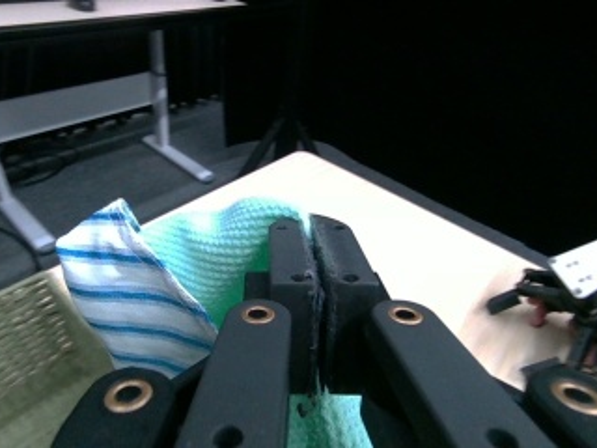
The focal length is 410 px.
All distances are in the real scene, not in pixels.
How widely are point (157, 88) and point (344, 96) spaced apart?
86.4 centimetres

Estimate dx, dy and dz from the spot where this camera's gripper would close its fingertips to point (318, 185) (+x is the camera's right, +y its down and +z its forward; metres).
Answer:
(0.032, -0.075, 0.611)

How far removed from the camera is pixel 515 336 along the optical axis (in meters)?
0.52

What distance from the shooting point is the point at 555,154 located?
1.35 meters

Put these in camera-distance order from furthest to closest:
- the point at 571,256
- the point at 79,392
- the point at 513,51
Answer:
1. the point at 513,51
2. the point at 571,256
3. the point at 79,392

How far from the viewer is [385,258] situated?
1.952 feet

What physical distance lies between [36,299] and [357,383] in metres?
0.35

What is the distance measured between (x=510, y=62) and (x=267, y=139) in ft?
3.14

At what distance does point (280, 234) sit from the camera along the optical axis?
10.2 cm

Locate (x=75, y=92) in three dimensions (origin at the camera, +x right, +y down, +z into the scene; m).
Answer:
(-0.917, -0.542, 1.599)

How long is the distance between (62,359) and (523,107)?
1.46 meters

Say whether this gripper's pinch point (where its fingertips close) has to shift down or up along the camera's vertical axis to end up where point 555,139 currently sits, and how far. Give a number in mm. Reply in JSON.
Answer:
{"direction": "up", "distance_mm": 277}

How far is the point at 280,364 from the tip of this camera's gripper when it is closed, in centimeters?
5.7

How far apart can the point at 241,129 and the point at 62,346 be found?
1578 millimetres

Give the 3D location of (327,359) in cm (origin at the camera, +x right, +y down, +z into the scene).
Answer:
(0.6, 2.8, 8.4)

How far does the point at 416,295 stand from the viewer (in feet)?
1.79

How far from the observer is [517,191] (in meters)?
1.49

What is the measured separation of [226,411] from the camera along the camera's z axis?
0.05m

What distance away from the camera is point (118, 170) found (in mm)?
1859

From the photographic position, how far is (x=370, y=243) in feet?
2.03

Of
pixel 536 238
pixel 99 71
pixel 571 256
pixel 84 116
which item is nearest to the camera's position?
pixel 571 256

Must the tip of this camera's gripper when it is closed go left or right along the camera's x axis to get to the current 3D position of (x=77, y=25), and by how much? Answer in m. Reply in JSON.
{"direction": "left", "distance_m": 0.602}

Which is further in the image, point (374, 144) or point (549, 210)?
point (374, 144)

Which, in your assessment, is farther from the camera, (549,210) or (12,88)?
(12,88)

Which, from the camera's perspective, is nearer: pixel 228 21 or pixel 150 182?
pixel 228 21

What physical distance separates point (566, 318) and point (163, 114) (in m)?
1.84

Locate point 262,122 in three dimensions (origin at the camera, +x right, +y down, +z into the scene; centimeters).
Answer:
(-17.2, -47.5, 188.6)
